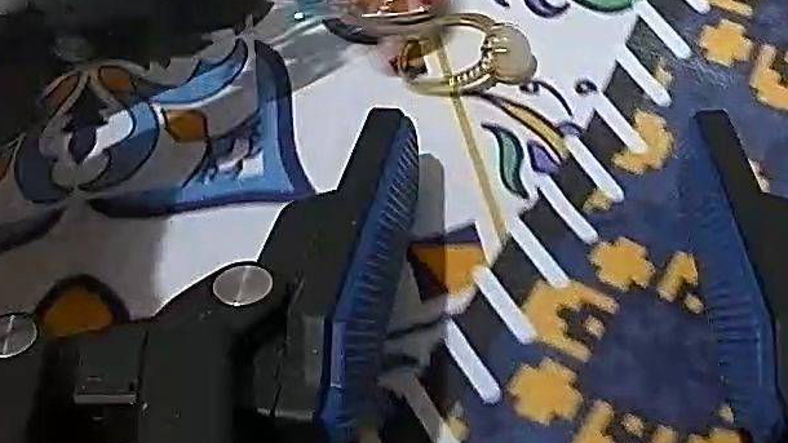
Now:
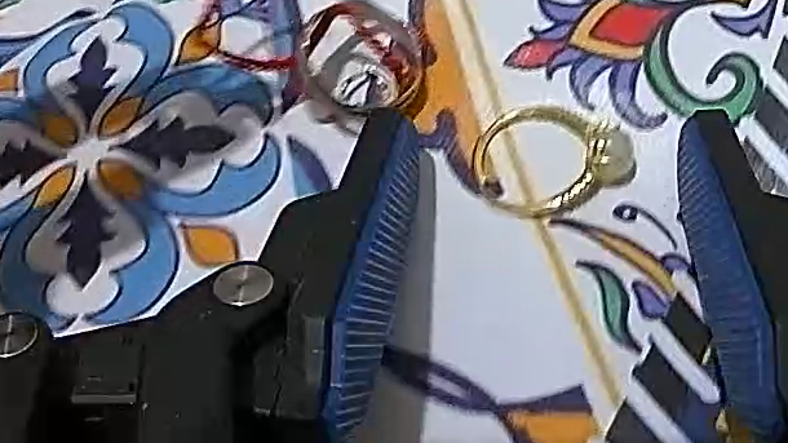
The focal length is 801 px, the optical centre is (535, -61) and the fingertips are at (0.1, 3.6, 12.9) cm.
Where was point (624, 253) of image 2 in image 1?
[524, 119]
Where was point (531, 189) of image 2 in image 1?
[450, 69]
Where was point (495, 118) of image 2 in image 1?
[425, 19]
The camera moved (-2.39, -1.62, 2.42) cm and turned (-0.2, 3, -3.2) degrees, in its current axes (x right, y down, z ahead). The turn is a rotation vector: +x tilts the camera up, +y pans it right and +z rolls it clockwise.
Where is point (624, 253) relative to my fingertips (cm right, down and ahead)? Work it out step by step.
In image 1: (524, 119)
Lens distortion: significant, but it mostly cancels in the depth
Corrected for the turn = (524, 119) rotated by (0.2, -3, 3.2) degrees = (472, 114)
Parallax in x = 472 - 624 = -152 px
Pixels from centre = 472 - 535 = -63 px
Depth = (focal length * move right - pixels from centre * move ahead) / parallax = (801 * (-2.39) - (-63) * 2.42) / (-152) = (-1914.39 - (-152.46)) / (-152) = -1761.93 / (-152) = 11.6 cm
Right of the camera: about 1.4 cm
Down from the camera: about 4.8 cm
From the fingertips = (right, down, depth) - fingertips = (1.4, 4.8, 11.6) - (0.1, 3.6, 12.9) = (1.3, 1.2, -1.3) cm
Between the fingers? yes
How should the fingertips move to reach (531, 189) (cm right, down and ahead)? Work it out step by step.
In image 1: (450, 69)
Lens distortion: small
Corrected for the turn = (450, 69) rotated by (0.2, -3, 3.2) degrees = (400, 61)
Parallax in x = 400 - 531 = -131 px
Pixels from centre = 400 - 535 = -135 px
Depth = (focal length * move right - pixels from centre * move ahead) / parallax = (801 * (-2.39) - (-135) * 2.42) / (-131) = (-1914.39 - (-326.7)) / (-131) = -1587.69 / (-131) = 12.1 cm
Right of the camera = (x - centre x) * depth / focal length = (531 - 535) * 12.1 / 801 = -0.1 cm
Down from the camera = (y - centre y) * depth / focal length = (189 - (-61)) * 12.1 / 801 = 3.8 cm
From the fingertips = (right, down, depth) - fingertips = (-0.1, 3.8, 12.1) - (0.1, 3.6, 12.9) = (-0.2, 0.2, -0.8) cm
Between the fingers? yes
